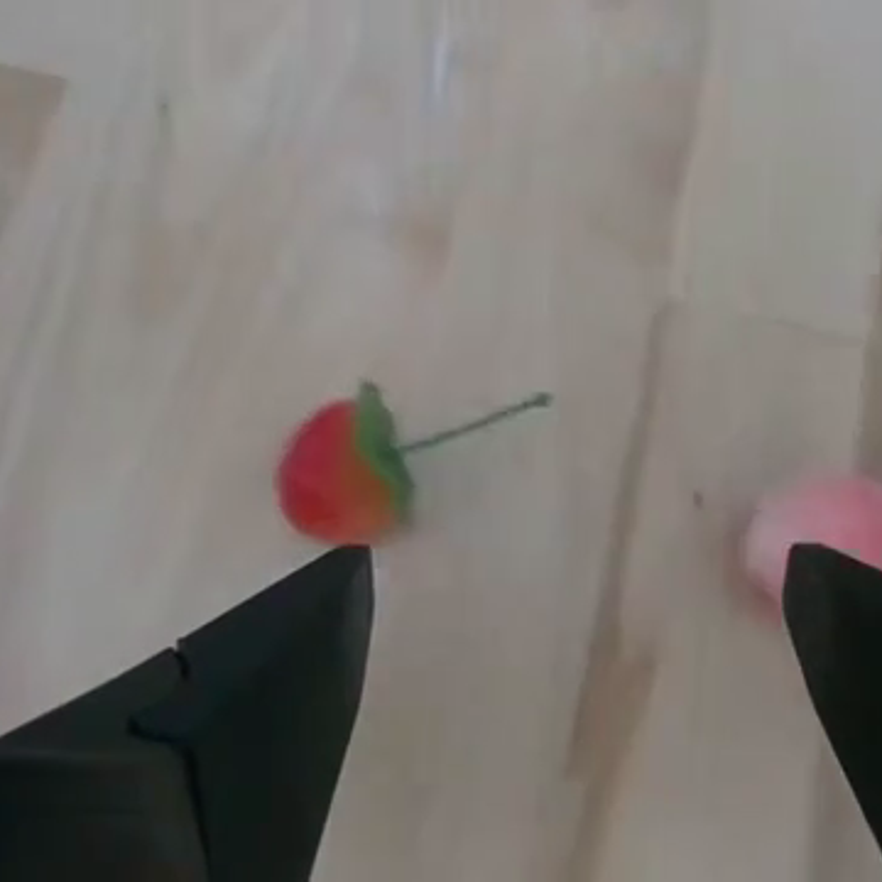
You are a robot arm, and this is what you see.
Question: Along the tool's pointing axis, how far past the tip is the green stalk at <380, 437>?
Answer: Approx. 4.1 cm.

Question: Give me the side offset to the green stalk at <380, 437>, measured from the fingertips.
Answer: 3.5 cm to the left.

